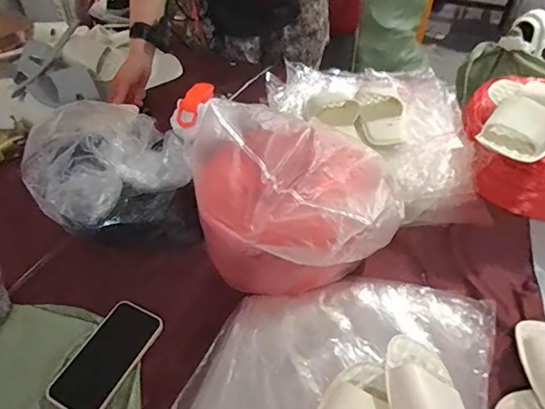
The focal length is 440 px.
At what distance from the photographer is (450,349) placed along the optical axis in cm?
58.6

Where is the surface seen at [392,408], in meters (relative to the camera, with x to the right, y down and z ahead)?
(0.129, 0.221, 0.485)

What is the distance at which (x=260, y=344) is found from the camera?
1.912 feet

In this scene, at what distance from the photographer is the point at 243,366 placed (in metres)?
0.553

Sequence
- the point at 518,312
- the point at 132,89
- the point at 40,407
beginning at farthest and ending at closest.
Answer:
the point at 132,89 → the point at 518,312 → the point at 40,407

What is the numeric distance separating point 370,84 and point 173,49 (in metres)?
0.533

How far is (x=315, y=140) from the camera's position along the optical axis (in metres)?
0.677

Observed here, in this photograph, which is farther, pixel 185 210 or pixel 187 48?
pixel 187 48

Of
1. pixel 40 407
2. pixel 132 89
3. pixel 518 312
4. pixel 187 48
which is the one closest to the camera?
pixel 40 407

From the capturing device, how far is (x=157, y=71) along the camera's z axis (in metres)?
1.073

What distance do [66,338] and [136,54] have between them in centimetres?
59.9

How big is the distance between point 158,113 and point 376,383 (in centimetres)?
84.4

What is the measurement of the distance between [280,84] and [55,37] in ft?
2.061

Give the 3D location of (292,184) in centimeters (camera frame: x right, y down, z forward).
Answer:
(2.8, -2.8, 62.0)

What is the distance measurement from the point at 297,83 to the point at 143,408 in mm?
722

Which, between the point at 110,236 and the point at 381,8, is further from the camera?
the point at 381,8

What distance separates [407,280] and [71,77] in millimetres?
817

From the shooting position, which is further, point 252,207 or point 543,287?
point 543,287

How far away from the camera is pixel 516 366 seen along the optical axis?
1.911ft

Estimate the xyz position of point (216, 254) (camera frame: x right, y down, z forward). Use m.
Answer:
(-0.082, 0.073, 0.628)

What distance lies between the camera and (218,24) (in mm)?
1119

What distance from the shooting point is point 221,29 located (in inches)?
44.57

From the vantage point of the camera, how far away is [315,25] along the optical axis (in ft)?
3.942
